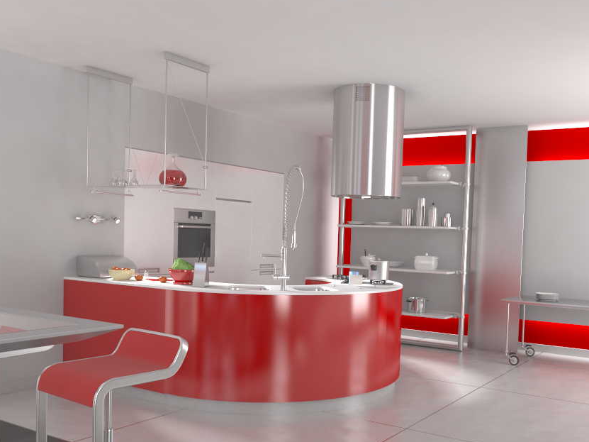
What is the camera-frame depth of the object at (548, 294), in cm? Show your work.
Edge pixels: (535, 294), (559, 295)
Actual span parallel to the image plane ≈ 24.5 cm
Span in pixels = √((559 − 535)² + (295 − 294)²) = 24 px
Focal length ≈ 630 px
Depth = focal length × actual span ÷ span in pixels = 630 × 24.5 ÷ 24 = 643.1 cm
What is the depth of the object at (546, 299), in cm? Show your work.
Edge pixels: (536, 300), (558, 298)
Actual span parallel to the image plane ≈ 23.7 cm
Span in pixels = √((558 − 536)² + (300 − 298)²) = 22 px
Depth = focal length × actual span ÷ span in pixels = 630 × 23.7 ÷ 22 = 678.7 cm
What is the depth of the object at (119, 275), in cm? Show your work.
Edge pixels: (108, 273), (134, 273)
Actual span parallel to the image plane ≈ 20.6 cm
Span in pixels = 134 − 108 = 26 px
Depth = focal length × actual span ÷ span in pixels = 630 × 20.6 ÷ 26 = 499.2 cm
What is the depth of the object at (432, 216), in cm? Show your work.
Edge pixels: (432, 203), (432, 226)
Actual span parallel to the image plane ≈ 27.1 cm
Span in pixels = 226 − 203 = 23 px
Depth = focal length × actual span ÷ span in pixels = 630 × 27.1 ÷ 23 = 742.3 cm
